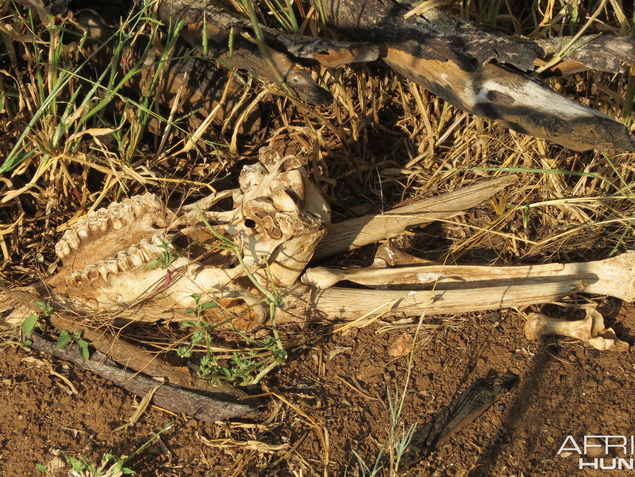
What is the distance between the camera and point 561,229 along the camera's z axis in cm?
275

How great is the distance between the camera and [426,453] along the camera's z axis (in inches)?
79.2

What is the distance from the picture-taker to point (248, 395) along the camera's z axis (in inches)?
85.5

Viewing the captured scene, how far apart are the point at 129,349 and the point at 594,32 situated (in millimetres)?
2540

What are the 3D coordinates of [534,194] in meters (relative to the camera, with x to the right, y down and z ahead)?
(1.05, -0.21, 2.83)

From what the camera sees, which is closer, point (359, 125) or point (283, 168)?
point (283, 168)

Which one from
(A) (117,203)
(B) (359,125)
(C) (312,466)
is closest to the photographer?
(C) (312,466)

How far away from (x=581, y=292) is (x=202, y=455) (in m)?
1.72

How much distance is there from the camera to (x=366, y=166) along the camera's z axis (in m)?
2.92

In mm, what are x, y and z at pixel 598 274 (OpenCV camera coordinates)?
(1179, 152, 2453)

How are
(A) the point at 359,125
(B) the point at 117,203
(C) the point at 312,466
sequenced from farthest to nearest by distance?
1. (A) the point at 359,125
2. (B) the point at 117,203
3. (C) the point at 312,466

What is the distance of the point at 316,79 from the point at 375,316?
3.86 ft

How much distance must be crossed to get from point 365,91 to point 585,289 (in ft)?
4.47

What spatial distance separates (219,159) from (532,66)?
151 cm

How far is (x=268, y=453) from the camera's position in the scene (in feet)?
6.68

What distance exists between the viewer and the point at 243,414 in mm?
2128

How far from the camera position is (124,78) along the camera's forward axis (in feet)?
7.27

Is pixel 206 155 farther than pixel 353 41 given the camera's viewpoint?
Yes

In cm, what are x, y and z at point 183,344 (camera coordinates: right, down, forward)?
(-55, 43, 234)

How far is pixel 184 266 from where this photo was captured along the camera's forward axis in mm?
2211

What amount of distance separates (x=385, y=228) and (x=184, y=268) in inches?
37.2

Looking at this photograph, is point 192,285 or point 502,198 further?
point 502,198

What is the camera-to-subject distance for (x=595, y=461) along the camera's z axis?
200 cm
